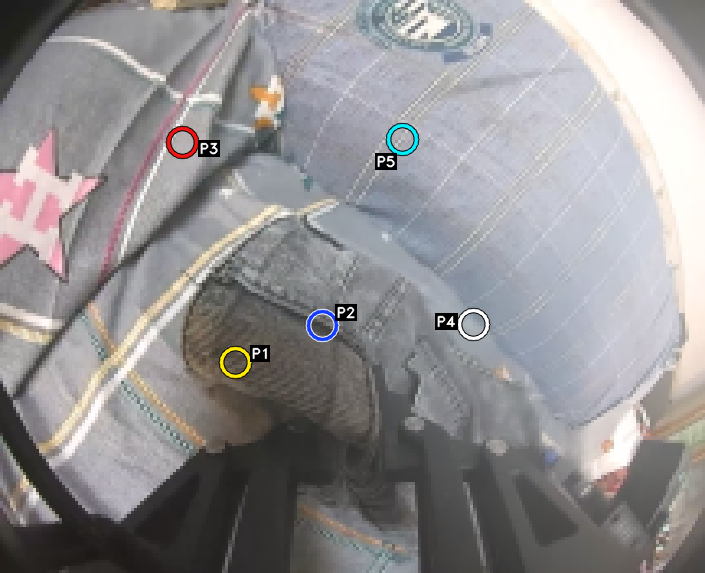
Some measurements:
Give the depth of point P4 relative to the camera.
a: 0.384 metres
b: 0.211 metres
a
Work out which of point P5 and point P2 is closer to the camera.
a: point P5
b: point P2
b
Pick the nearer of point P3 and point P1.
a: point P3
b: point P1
b
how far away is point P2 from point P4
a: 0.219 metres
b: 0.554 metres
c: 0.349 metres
c
